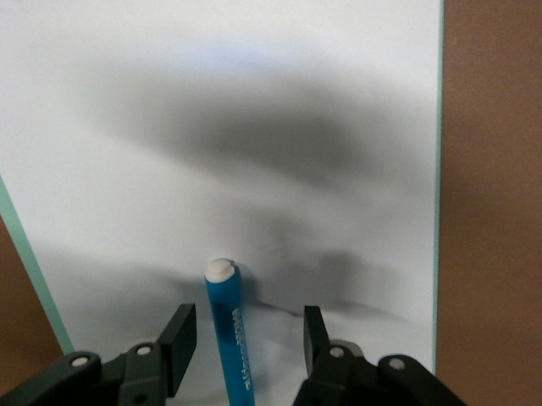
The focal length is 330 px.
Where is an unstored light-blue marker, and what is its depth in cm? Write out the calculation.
Location: (229, 325)
Opposite edges: (216, 334), (244, 331)
Size in the image = √((244 - 216)² + (334 - 331)²) = 28 px
Real size ≈ 1.4 cm
Depth = focal length × real size / size in the image = 330 × 1.4 / 28 = 16.5 cm
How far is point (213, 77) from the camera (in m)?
0.142
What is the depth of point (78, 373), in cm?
10.1
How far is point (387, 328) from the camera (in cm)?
17.8
